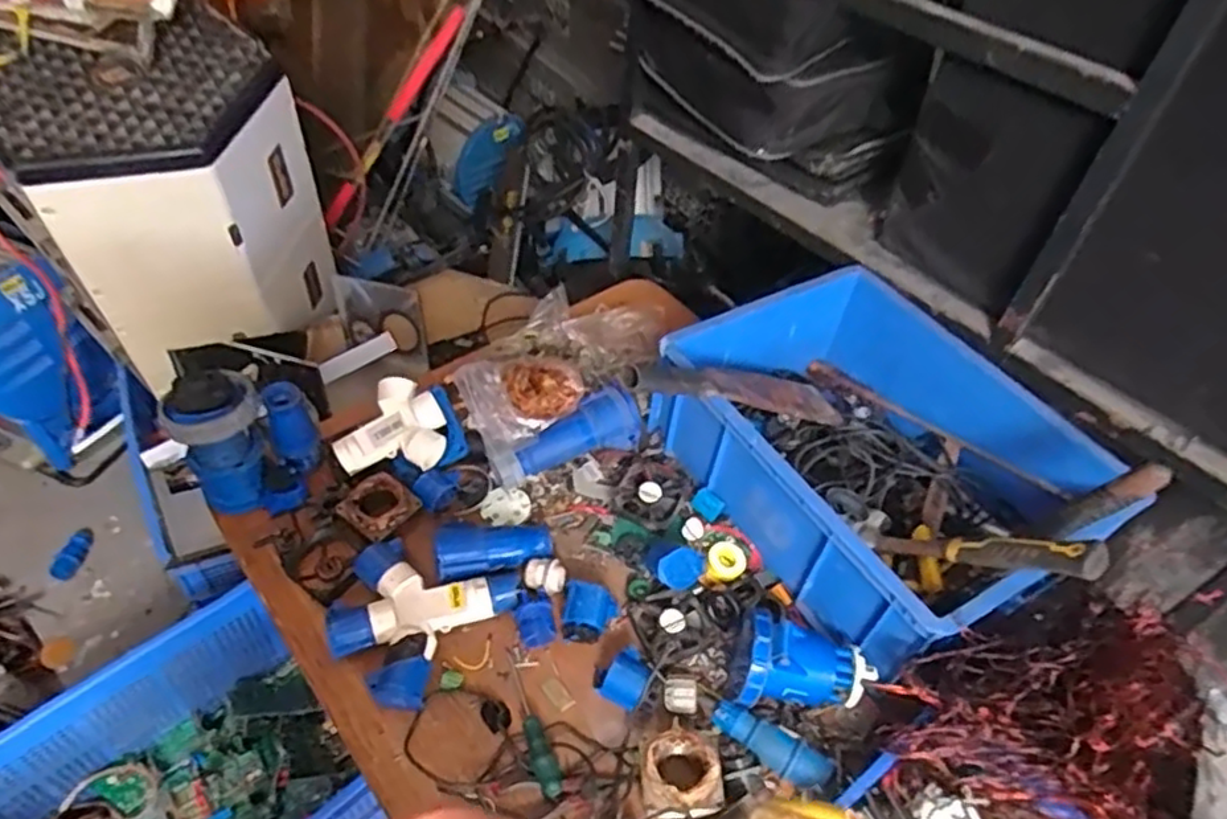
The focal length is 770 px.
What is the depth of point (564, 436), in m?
0.99
